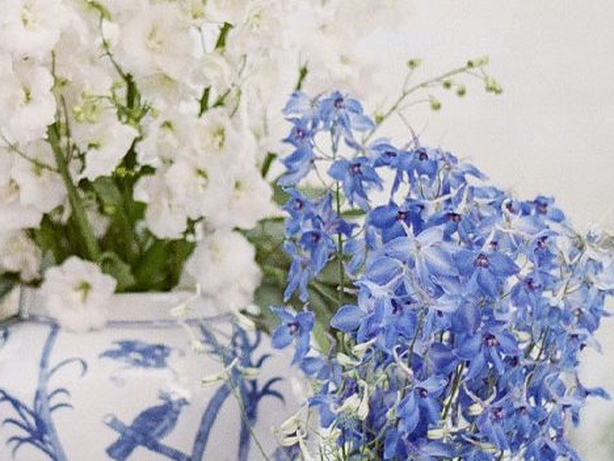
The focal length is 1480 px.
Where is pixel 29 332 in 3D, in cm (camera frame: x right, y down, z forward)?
(-18, 7, 95)

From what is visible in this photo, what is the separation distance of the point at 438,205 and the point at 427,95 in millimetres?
231

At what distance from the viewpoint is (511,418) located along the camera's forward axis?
708mm

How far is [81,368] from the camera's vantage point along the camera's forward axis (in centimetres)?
92

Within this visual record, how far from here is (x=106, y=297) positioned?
936 mm

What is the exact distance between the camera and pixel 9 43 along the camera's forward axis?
31.5 inches

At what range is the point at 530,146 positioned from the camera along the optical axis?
11.1 meters

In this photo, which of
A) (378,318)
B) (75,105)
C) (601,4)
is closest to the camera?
(378,318)

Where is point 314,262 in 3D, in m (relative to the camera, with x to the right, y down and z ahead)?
(0.00, 0.02, 0.80)

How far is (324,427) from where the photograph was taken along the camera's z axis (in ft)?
2.44

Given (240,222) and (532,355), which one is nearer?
(532,355)

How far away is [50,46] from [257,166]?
0.20 metres

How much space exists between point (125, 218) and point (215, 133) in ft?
0.37

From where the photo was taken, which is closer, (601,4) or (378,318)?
(378,318)

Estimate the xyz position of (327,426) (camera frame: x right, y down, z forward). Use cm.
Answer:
(1, 10, 75)

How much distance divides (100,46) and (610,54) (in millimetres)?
12163

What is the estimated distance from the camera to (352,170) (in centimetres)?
78

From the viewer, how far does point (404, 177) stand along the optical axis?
0.75m

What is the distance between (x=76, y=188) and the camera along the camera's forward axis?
36.6 inches

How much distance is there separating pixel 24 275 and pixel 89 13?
7.6 inches

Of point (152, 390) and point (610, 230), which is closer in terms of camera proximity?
point (610, 230)

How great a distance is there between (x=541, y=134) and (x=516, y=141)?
46 cm

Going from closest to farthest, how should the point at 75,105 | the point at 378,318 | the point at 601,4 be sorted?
the point at 378,318 → the point at 75,105 → the point at 601,4
